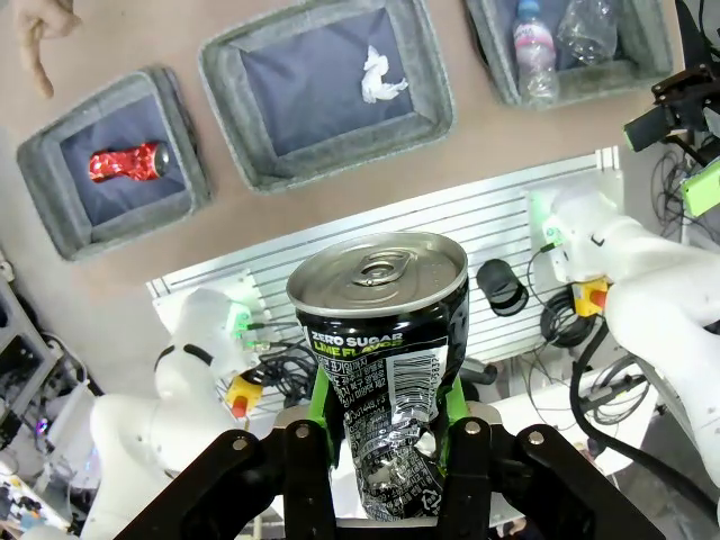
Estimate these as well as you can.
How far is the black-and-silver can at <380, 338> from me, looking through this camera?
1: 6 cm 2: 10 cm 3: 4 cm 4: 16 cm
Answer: 2
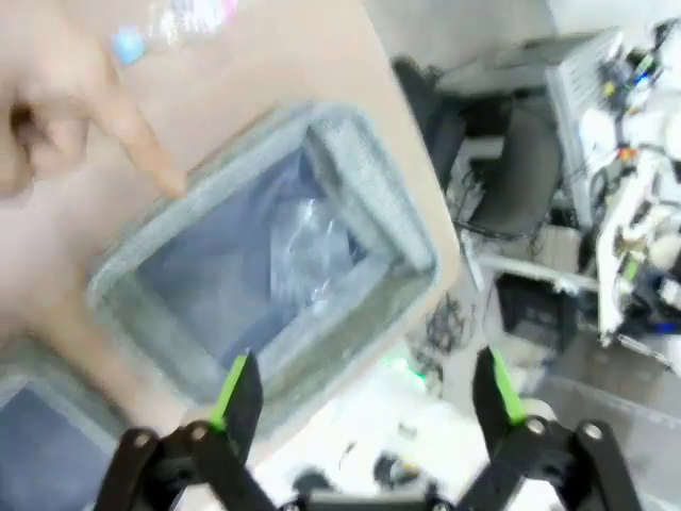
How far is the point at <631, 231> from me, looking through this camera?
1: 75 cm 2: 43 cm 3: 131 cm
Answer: 3
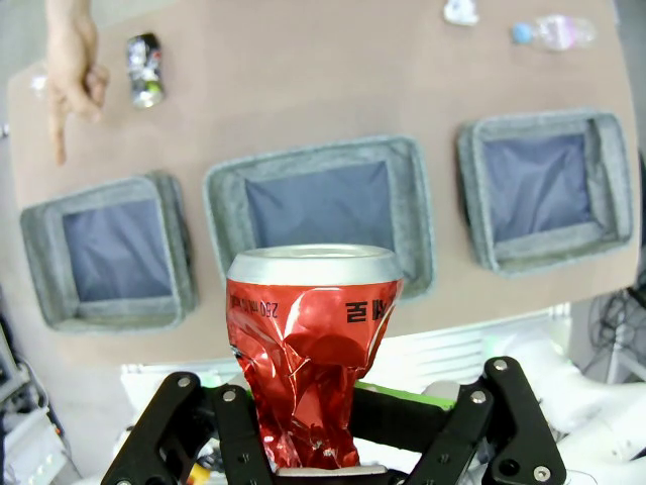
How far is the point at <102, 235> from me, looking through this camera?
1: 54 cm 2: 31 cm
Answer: 1
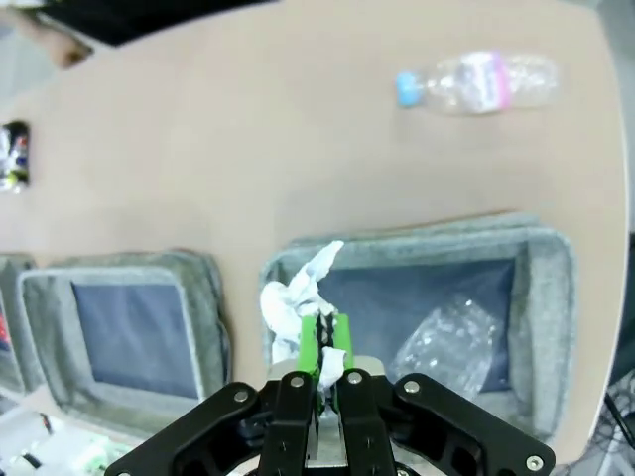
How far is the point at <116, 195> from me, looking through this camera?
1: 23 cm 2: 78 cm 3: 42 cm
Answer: 3
